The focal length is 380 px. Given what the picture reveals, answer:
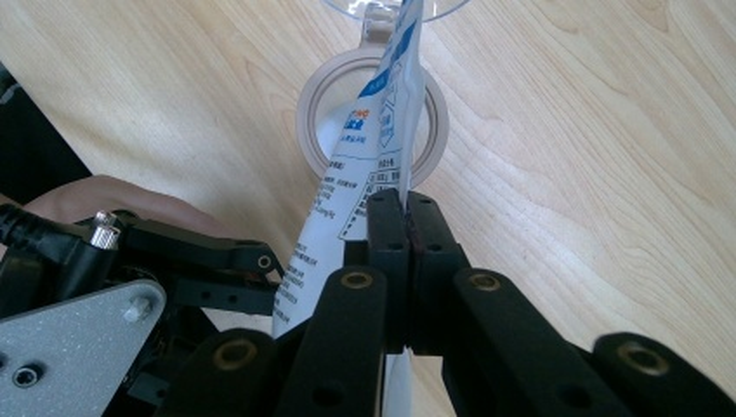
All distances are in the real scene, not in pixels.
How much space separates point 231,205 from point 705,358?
0.389 meters

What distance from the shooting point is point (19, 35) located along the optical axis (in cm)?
27.3

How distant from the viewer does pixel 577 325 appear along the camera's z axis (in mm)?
293

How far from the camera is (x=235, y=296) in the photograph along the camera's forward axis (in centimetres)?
14.5

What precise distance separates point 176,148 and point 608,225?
33.7cm

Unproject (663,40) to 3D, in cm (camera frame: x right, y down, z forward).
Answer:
(24.1, -13.6, 30.4)

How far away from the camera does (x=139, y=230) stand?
13.4 centimetres

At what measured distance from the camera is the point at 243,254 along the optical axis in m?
0.149

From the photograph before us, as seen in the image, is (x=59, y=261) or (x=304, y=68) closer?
(x=59, y=261)

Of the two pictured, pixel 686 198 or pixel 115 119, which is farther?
pixel 686 198

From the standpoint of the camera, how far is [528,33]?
0.973 ft

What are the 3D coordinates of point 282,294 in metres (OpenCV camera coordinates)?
(-0.035, 0.035, 0.154)

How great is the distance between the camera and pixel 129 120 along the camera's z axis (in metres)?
0.275

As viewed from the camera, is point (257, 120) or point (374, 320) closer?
point (374, 320)

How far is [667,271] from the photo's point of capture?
299mm

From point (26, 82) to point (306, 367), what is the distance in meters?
0.344

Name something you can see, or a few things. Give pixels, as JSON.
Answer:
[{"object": "pouch", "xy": [365, 174]}]

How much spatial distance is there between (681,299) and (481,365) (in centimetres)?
33.5
